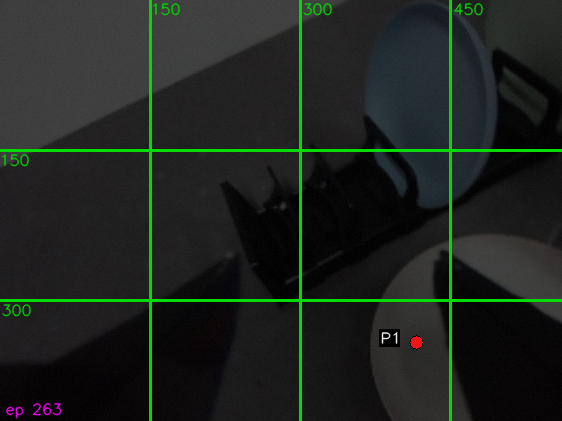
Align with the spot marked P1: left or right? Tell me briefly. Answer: Right for the spot marked P1.
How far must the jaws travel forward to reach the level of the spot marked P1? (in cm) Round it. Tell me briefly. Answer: Around 24 cm to go.
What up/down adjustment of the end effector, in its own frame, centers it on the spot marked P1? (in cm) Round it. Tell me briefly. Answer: Around 22 cm down, I think.
